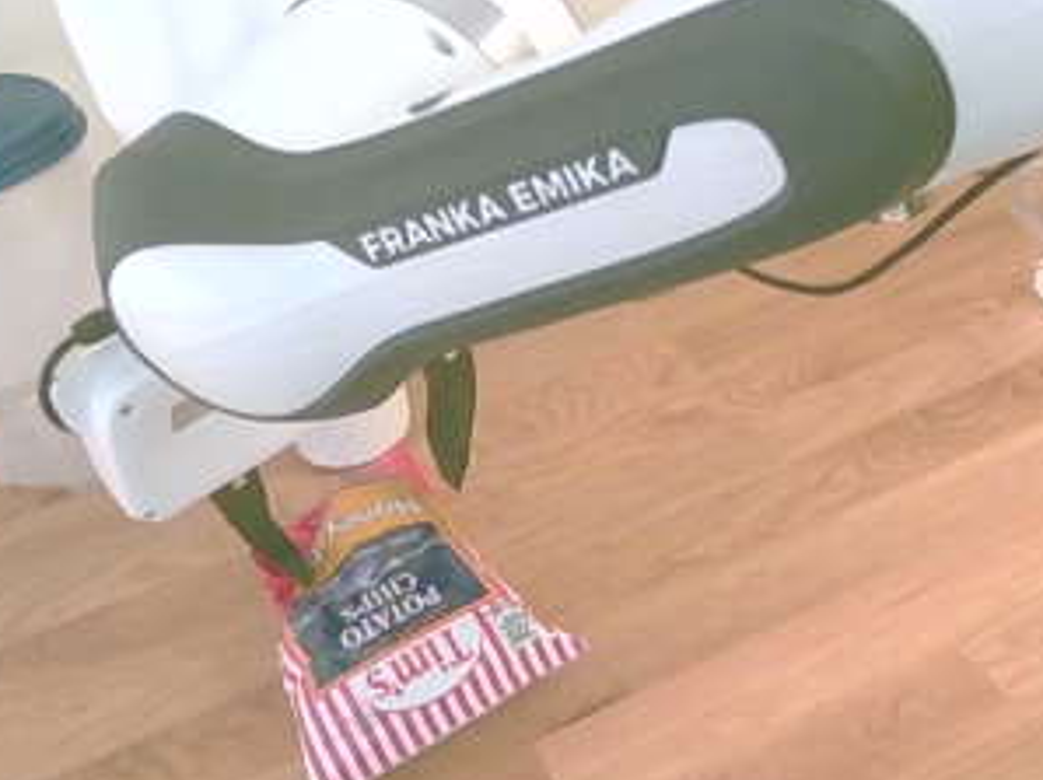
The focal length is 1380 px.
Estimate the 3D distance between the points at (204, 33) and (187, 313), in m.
0.12
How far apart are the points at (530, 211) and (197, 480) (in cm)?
30.5
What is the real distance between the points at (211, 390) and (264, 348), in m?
0.03
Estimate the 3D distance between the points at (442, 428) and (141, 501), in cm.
15.0
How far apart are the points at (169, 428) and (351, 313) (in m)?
0.22
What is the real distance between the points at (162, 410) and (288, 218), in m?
0.22
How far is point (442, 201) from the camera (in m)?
0.33
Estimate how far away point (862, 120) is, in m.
0.29
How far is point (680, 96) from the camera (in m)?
0.30
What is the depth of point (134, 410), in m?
0.52
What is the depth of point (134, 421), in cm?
52.6
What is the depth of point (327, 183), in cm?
34.2
